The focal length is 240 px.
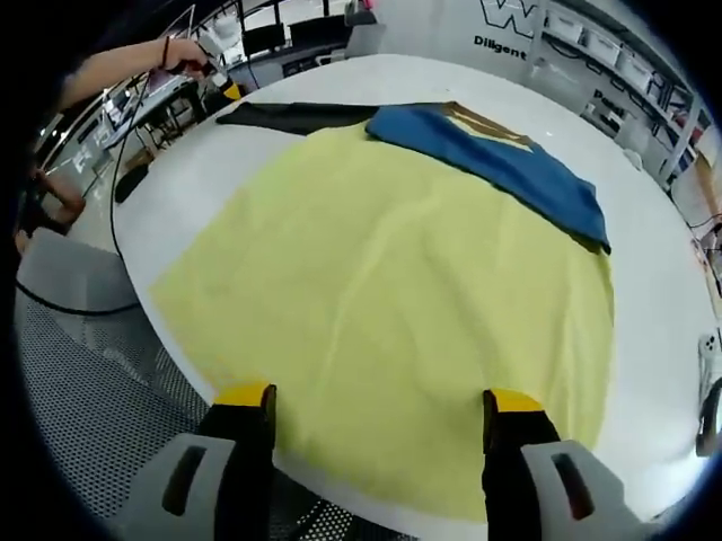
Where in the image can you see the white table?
[667, 259]

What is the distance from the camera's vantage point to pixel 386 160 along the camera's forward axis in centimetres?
20.3

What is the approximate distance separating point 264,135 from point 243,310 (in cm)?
25.7

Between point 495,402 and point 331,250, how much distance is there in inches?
5.14

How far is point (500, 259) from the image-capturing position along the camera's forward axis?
0.497 feet

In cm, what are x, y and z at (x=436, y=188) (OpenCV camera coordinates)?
(5.2, -7.9, 18.4)

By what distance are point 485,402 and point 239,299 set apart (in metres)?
0.16

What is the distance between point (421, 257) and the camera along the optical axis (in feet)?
0.50

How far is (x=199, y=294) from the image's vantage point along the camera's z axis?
0.461 feet

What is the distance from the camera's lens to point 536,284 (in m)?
0.14

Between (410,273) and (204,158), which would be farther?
(204,158)

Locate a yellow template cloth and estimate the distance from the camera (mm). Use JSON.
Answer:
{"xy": [384, 306], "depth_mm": 136}

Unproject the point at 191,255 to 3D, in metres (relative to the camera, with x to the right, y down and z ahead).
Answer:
(-0.155, -0.023, 0.157)

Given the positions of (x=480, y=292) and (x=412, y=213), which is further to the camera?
(x=412, y=213)

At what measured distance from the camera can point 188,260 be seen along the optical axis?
0.15 meters

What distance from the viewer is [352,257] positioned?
15.2 cm

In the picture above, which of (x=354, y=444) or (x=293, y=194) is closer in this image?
(x=354, y=444)

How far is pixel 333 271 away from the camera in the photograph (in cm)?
14.7

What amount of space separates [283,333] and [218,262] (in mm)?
84
